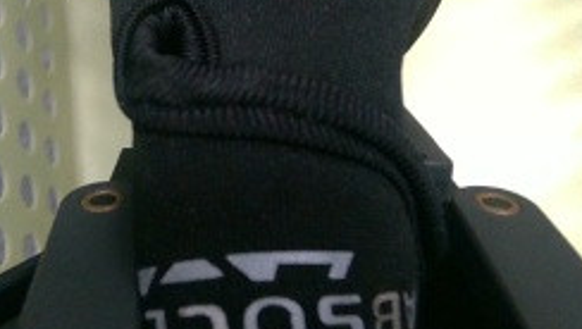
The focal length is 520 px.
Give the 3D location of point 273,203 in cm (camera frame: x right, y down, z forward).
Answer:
(-0.3, 0.5, 6.7)

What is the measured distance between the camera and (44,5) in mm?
158

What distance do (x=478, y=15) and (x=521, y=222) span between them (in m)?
0.121

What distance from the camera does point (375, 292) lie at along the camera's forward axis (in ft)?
0.222

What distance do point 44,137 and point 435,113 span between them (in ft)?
0.399

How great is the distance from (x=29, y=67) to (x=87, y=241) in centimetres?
9.2

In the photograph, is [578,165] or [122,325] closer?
[122,325]

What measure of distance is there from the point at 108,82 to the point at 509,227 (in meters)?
0.134

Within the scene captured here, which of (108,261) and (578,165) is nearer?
(108,261)

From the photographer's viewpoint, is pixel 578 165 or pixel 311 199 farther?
pixel 578 165

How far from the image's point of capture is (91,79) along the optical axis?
0.169m

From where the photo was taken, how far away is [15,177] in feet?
0.408

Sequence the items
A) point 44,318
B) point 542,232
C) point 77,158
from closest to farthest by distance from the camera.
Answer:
1. point 44,318
2. point 542,232
3. point 77,158

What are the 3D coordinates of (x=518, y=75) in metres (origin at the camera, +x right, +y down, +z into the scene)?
(0.075, -0.030, 0.178)

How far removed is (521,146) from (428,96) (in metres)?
0.033

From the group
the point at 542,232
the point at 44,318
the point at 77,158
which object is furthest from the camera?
the point at 77,158

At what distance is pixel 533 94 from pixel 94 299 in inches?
6.27

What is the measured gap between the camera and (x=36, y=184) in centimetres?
13.5

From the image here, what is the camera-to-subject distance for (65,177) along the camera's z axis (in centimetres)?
15.3

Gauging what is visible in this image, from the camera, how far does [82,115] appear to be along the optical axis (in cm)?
16.5

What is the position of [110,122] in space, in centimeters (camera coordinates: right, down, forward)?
(-6.0, -1.4, 16.6)

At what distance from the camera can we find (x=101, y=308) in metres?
0.060

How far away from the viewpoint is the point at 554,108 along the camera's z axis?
0.176 meters
